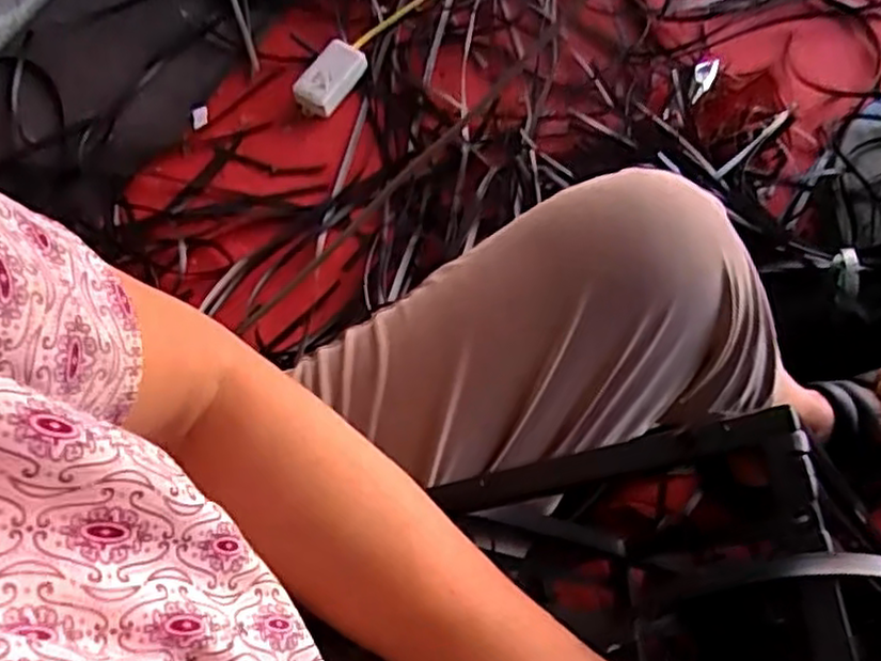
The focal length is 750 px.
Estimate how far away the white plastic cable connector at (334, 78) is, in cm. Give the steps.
Opposite edges: (357, 48), (304, 111)
True size ≈ 11.3 cm
Size in the image = √((357 - 304)² + (111 - 48)²) = 82 px
Depth = focal length × true size / size in the image = 750 × 11.3 / 82 = 103.4 cm
